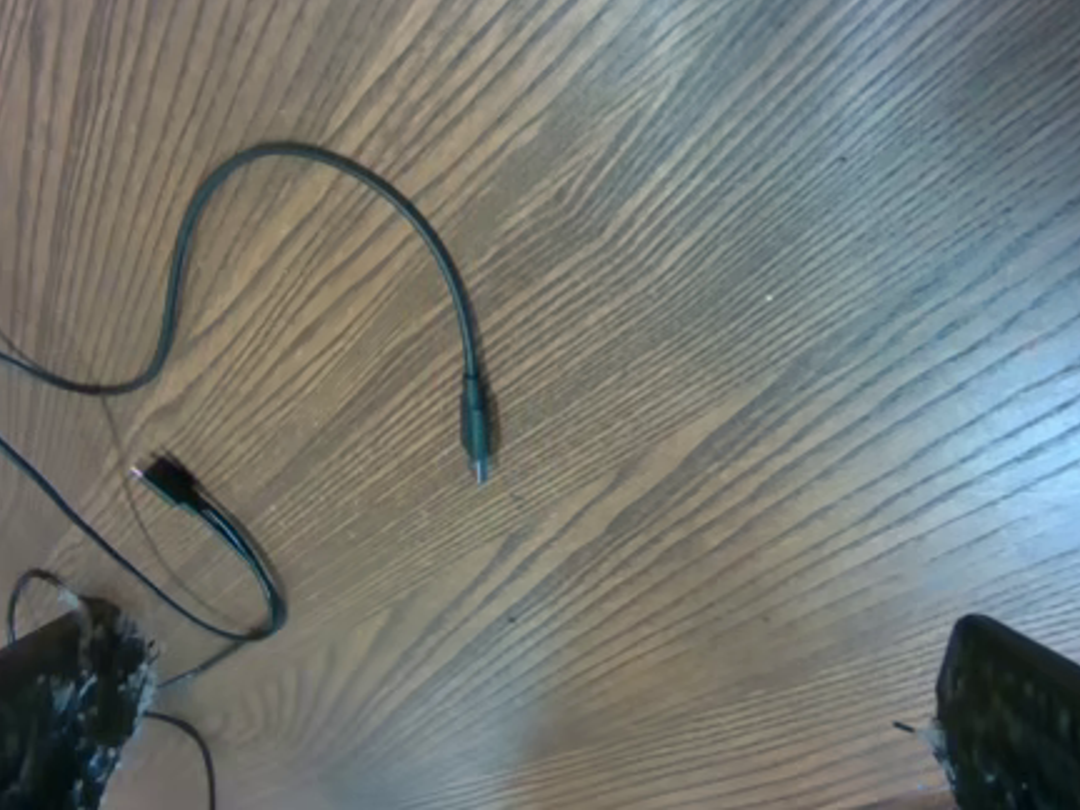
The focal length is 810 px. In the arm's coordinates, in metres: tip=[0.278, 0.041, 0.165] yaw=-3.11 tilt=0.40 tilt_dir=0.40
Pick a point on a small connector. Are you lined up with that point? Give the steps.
Small connector: pixel (476, 431)
Going straight down, the gripper lands at: (780, 172)
Offset right in the image ≈ -0.102 m
Offset up in the image ≈ -0.121 m
Image right, in the arm's axes = (cos(yaw), sin(yaw)) = (cos(-3.11), sin(-3.11)) = (-1.000, -0.032)
Image up, in the arm's axes = (-sin(yaw), cos(yaw)) = (0.032, -1.000)
Move = offset right · image right + offset up · image up = -0.102 · (-1.000, -0.032) + (-0.121) · (0.032, -1.000) = (0.098, 0.124) m
Target = tip + move = (0.278, 0.041) + (0.098, 0.124) = (0.376, 0.165) m
Distance to move = √(0.098² + 0.124²) = 0.158 m
Lined up (within 0.02 m)? 0.158 ≥ 0.02, so no
